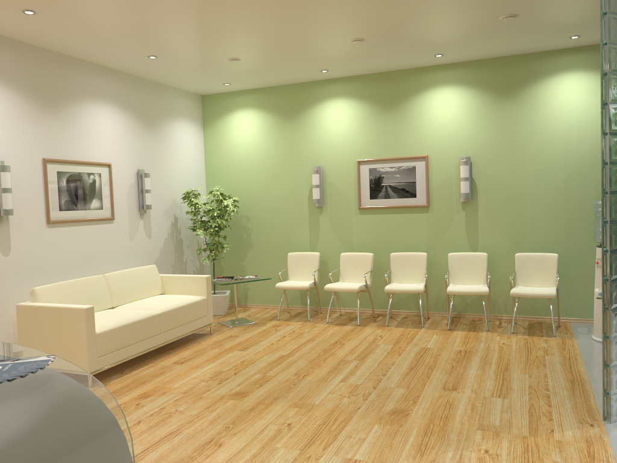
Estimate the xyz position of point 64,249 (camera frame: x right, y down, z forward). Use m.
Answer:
(-2.70, 0.20, 5.90)

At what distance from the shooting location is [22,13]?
184 inches

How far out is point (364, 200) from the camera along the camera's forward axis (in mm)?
7544

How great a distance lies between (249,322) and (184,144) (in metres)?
2.85

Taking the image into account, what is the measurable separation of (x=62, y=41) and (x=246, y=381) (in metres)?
3.90

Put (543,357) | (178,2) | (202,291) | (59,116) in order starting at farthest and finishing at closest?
1. (202,291)
2. (59,116)
3. (543,357)
4. (178,2)

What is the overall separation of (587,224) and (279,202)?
415 centimetres

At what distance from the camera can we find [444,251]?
7.17 m

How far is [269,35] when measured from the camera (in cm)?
553

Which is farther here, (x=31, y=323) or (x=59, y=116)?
(x=59, y=116)

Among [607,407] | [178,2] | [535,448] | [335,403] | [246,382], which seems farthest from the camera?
[246,382]

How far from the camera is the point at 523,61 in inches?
262

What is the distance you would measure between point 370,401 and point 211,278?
3.07 m

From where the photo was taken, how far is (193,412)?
419 cm

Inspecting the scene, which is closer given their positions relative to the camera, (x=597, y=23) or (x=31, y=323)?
(x=31, y=323)

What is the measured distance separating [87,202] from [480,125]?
4.95m

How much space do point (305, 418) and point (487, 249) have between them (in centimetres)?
395

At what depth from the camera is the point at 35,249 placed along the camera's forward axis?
219 inches

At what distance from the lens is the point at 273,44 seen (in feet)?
19.2

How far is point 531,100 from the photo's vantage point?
665 centimetres

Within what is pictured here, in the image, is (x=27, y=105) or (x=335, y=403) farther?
(x=27, y=105)

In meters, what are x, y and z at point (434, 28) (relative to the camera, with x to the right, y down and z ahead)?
(1.30, -2.09, 5.52)

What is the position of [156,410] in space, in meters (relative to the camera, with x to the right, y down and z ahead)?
(-1.21, 1.43, 4.25)
